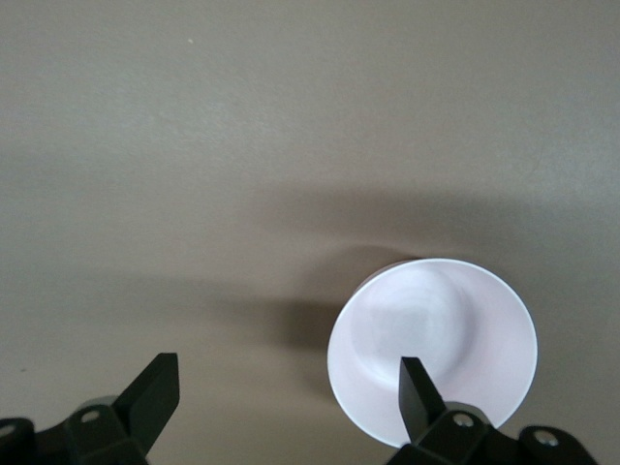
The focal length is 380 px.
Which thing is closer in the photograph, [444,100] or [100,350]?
[444,100]

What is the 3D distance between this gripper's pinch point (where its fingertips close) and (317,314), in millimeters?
93

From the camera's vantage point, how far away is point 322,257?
0.25 meters

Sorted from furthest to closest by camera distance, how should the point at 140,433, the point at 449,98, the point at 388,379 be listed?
the point at 388,379, the point at 449,98, the point at 140,433

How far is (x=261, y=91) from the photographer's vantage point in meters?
0.23

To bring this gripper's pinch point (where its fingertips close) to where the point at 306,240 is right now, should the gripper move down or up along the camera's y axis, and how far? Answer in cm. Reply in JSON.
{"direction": "up", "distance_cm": 6.0}

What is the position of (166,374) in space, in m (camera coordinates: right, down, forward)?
(-0.055, 0.052, 0.140)

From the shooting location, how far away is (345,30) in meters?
0.22

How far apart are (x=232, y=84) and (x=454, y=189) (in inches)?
6.08

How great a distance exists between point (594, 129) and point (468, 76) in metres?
0.09

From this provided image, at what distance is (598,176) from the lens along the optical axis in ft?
0.78

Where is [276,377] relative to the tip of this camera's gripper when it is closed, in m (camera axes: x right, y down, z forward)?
(-0.015, 0.037, 0.100)

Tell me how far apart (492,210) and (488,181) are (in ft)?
0.06

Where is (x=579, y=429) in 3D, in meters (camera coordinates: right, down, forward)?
(0.193, 0.140, 0.270)

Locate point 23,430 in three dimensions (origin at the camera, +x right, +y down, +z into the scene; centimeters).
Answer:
(-7.8, 5.2, 10.1)

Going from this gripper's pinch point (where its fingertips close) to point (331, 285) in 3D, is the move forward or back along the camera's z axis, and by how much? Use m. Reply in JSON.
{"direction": "forward", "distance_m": 0.088}

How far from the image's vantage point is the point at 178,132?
0.771 ft

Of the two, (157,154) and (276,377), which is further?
(276,377)

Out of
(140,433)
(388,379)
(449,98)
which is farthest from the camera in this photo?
(388,379)

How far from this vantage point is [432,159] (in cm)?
23.7

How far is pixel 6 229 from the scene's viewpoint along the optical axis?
24.8cm

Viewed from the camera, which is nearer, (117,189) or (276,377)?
(117,189)

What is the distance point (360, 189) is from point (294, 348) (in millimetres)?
118

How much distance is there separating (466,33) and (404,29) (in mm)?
37

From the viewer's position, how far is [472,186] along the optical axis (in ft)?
0.79

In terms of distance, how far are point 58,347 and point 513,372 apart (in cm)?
30.4

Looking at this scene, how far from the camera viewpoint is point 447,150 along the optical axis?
23.5 centimetres
